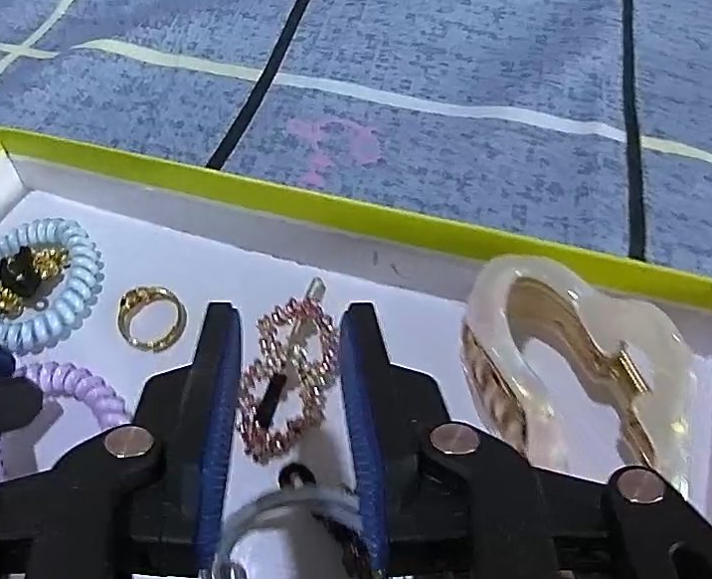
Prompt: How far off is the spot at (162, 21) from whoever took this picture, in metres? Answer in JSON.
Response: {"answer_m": 0.28}

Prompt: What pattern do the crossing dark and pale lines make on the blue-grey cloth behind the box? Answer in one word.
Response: Checkered

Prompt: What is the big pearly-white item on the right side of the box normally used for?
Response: Holding hair in place

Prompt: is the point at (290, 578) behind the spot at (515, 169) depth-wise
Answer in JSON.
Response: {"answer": false}

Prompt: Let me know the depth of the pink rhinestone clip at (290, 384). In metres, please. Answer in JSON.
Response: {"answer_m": 0.18}

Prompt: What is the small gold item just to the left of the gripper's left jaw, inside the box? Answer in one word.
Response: Ring

